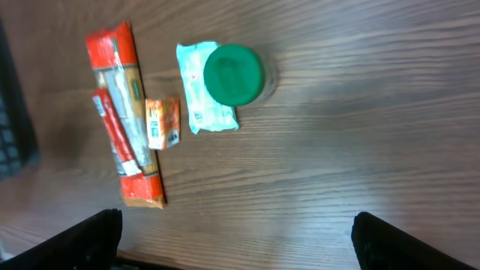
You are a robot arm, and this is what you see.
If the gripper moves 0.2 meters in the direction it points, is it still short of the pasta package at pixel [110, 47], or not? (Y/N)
Y.
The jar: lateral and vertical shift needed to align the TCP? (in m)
0.002 to the right, 0.021 up
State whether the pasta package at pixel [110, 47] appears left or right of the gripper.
left
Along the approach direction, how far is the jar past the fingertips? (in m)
0.184
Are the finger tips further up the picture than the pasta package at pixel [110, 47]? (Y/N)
N.
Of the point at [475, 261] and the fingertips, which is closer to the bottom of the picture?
The point at [475, 261].
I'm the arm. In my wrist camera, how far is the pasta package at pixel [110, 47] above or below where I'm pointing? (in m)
0.038 up
